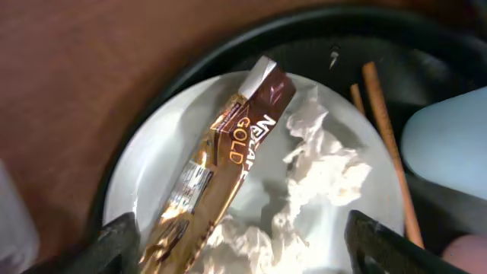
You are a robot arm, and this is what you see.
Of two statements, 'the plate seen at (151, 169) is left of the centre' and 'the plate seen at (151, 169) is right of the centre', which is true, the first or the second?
the first

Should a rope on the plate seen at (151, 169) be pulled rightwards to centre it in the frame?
yes

